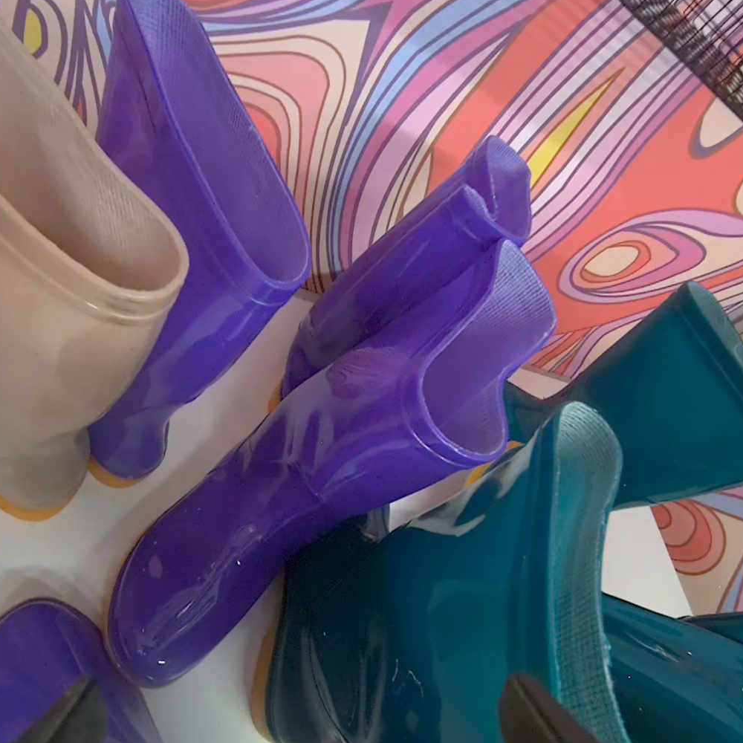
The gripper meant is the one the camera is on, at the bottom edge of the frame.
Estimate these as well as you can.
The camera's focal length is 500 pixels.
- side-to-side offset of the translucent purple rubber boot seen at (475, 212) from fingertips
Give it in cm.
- right by 10.1 centimeters
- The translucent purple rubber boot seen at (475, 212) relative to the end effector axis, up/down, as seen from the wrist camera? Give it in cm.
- up by 5.9 centimeters
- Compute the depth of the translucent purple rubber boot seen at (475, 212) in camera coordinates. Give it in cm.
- ~29.1 centimeters
